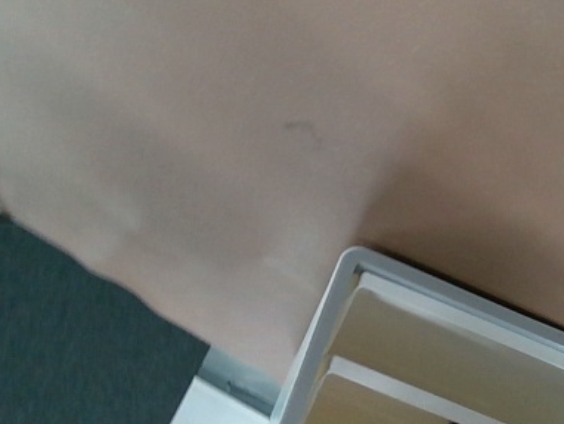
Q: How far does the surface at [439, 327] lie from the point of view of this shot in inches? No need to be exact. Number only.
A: 17
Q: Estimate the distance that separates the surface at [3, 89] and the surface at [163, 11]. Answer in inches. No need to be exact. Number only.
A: 8
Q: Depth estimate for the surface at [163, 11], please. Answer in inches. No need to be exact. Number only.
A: 13
